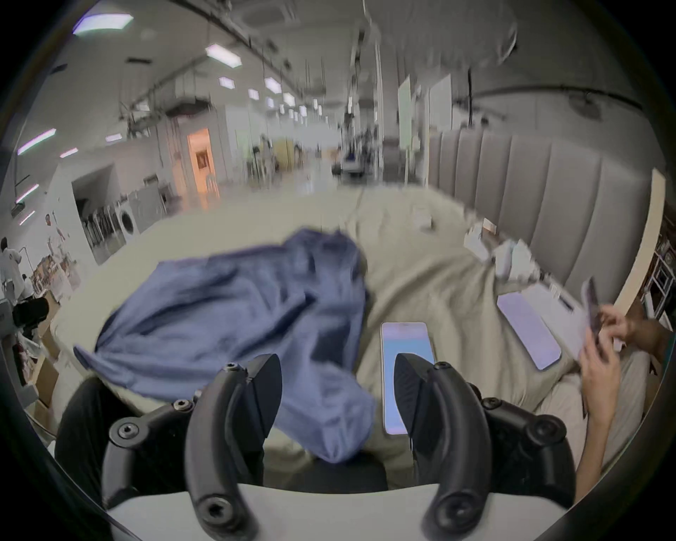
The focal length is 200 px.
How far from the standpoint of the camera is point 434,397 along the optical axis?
0.206 ft

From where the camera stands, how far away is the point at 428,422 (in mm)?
63

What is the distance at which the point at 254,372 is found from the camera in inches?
3.35

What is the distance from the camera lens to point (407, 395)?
90mm

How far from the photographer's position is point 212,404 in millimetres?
53

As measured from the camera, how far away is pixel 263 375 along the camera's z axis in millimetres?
91

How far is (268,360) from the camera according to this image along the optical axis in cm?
10.1

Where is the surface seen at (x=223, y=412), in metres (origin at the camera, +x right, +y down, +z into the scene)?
(-0.041, 0.051, 0.052)

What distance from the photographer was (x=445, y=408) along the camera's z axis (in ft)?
0.178

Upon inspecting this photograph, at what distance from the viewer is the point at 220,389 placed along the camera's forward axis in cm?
6.0

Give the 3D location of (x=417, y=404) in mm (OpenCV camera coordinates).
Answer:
(38, 64, 77)
